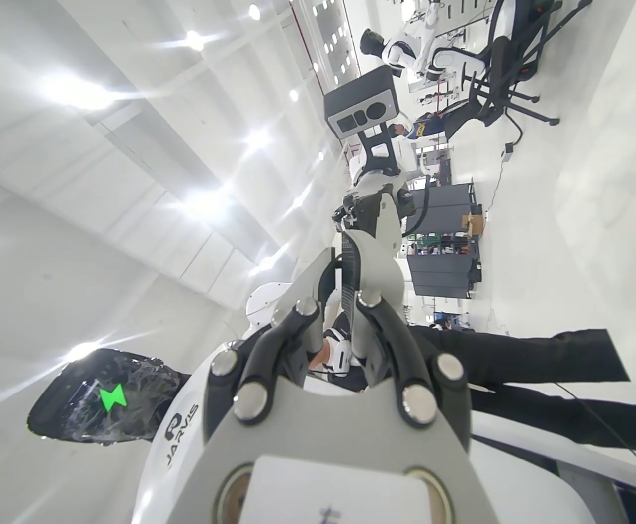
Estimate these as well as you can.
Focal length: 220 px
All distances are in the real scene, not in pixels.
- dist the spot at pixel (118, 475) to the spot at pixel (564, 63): 6.12 m
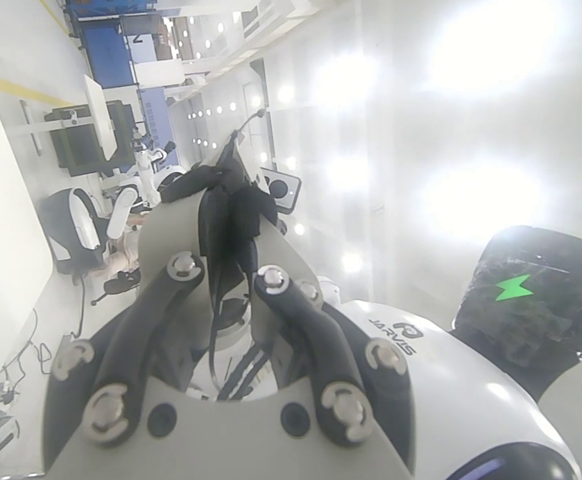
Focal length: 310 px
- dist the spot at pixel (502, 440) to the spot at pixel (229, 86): 6.88 m
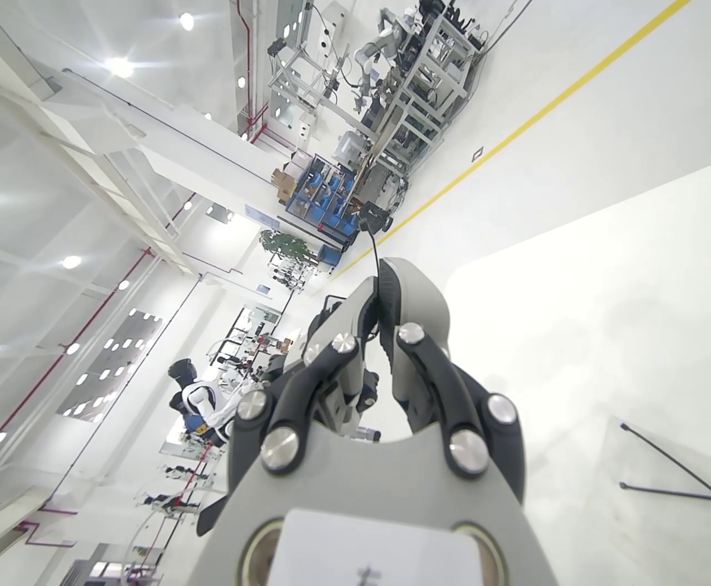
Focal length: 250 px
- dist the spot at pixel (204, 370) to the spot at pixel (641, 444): 7.02 m
